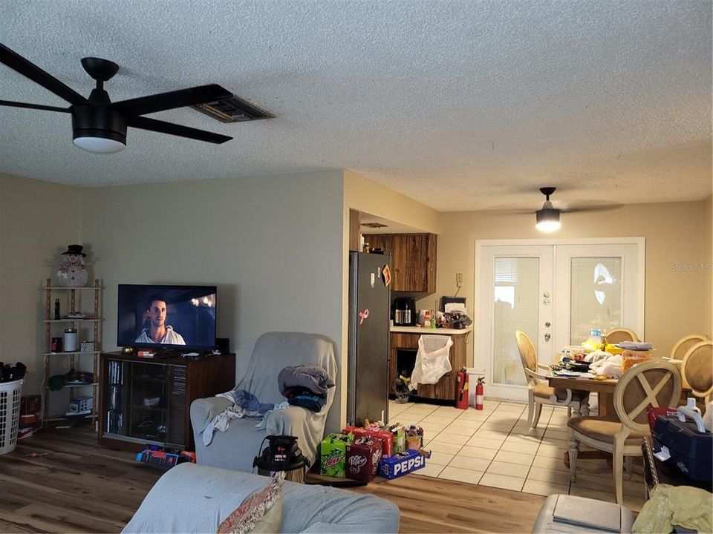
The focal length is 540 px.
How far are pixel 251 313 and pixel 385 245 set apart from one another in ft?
8.83

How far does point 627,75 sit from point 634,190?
321 cm

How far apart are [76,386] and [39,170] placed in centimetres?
212

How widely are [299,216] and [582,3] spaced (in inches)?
120

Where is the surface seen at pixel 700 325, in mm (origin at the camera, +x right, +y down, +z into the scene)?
(3617, 613, 5625)

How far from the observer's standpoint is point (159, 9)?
183cm

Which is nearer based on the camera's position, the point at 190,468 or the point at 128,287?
the point at 190,468

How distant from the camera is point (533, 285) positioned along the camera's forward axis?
649cm

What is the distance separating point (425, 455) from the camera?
4344 millimetres

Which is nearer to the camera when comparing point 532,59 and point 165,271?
point 532,59

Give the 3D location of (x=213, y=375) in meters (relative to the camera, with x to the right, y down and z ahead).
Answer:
(-1.21, 0.92, 4.54)

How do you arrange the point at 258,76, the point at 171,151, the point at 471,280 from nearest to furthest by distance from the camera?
the point at 258,76 < the point at 171,151 < the point at 471,280

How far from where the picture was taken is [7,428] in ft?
14.3

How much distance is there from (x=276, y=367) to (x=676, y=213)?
4591 millimetres

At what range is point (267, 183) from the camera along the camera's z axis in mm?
4672

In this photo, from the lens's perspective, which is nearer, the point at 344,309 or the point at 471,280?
the point at 344,309

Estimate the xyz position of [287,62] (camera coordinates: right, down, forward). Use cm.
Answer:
(-29, -87, 227)

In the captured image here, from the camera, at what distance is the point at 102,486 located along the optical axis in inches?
147

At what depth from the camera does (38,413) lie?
5008mm

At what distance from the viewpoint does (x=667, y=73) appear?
2342mm

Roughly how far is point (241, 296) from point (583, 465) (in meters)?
3.19

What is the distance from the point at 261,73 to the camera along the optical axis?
2.39 m

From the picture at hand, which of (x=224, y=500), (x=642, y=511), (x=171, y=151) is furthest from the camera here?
(x=171, y=151)
